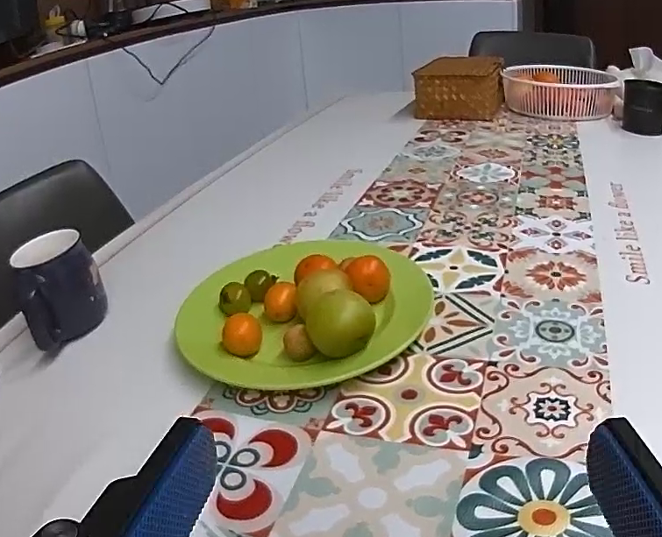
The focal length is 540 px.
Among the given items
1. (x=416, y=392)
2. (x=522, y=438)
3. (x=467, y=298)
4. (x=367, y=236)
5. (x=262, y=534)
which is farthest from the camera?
(x=367, y=236)

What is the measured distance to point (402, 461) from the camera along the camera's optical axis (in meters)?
0.31

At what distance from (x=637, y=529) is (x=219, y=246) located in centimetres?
57.5

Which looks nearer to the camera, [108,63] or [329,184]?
[329,184]

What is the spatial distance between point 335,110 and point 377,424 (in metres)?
0.94

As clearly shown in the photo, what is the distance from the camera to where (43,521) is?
0.956 feet

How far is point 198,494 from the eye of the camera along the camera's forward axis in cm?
10.1

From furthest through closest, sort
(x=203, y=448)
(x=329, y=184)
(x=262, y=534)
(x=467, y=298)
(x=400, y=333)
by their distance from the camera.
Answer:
(x=329, y=184) → (x=467, y=298) → (x=400, y=333) → (x=262, y=534) → (x=203, y=448)

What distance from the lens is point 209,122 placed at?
1.61 metres

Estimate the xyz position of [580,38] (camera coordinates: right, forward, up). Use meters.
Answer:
(0.672, 1.286, 0.647)

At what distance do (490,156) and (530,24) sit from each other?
1.53 m

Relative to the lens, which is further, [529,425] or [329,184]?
[329,184]

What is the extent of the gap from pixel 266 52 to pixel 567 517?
1.88 m

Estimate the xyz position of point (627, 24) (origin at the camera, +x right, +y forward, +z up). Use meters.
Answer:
(1.286, 1.970, 1.104)

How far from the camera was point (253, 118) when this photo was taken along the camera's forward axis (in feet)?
6.06

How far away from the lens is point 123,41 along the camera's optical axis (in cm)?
122.7

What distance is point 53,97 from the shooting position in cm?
106.3

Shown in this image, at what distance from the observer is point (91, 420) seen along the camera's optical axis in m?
0.38

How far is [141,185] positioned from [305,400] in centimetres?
115.5

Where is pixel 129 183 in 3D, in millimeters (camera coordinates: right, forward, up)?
(-529, 1330, 218)

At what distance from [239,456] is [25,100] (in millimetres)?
1018

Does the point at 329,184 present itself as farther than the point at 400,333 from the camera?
Yes

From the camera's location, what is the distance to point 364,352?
388 mm
